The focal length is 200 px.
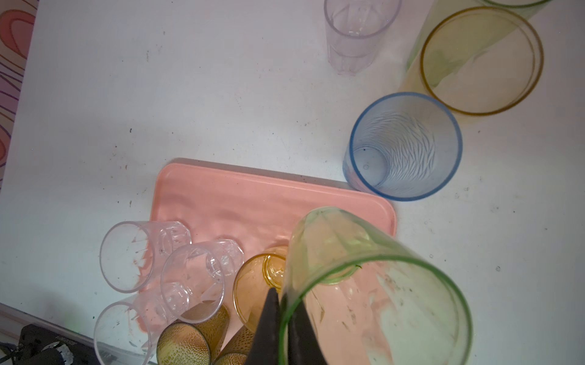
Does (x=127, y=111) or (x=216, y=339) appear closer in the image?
(x=216, y=339)

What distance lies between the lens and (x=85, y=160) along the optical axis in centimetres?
39.8

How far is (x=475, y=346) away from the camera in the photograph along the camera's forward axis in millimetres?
265

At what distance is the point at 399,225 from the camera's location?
29.2 cm

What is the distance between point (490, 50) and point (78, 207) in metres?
0.632

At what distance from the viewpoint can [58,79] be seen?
0.426m

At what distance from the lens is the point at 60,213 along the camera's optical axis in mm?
400

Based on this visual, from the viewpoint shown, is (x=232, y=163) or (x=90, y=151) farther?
(x=90, y=151)

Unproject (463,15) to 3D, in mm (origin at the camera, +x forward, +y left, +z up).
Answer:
(171, -152, 130)

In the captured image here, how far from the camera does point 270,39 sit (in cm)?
34.9

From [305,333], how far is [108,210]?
1.500 ft

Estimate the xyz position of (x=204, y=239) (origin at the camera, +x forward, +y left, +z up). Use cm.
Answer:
(34.0, 12.9, -8.8)

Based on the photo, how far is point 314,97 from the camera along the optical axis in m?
0.328

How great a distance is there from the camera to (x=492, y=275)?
267mm

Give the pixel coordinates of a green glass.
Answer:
(374, 284)

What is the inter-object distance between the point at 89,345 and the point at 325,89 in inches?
22.98

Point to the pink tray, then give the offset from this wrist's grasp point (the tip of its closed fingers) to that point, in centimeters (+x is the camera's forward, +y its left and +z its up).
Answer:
(236, 195), offset (24.0, 7.5, 3.0)

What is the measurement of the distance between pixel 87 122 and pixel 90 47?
0.147m

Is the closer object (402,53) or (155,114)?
(402,53)
